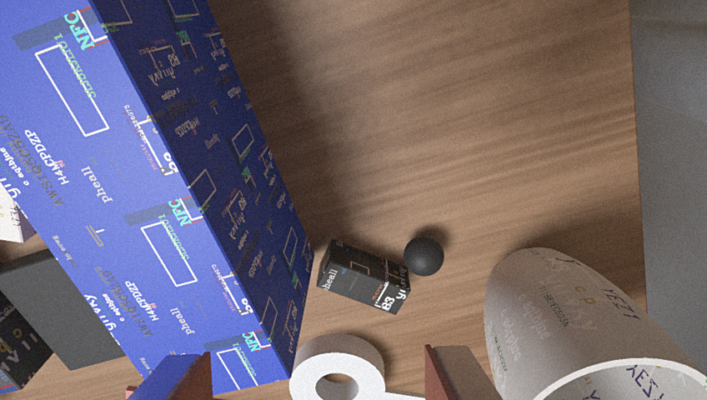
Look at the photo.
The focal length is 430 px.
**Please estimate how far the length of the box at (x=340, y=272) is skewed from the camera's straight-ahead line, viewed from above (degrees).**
69

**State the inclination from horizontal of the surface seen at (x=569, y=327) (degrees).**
89

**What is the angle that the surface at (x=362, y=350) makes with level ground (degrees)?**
90

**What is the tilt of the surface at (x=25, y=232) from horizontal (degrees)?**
88

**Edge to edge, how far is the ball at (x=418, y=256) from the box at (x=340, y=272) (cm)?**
0.7

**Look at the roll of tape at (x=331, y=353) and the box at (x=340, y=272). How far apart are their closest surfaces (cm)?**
4.9

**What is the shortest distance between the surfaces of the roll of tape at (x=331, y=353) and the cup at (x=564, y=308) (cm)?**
8.2

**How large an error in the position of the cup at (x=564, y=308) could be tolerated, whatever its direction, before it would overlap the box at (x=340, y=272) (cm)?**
4.6

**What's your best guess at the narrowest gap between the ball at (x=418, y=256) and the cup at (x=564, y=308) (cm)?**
3.3

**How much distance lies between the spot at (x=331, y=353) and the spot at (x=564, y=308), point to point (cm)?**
15.8

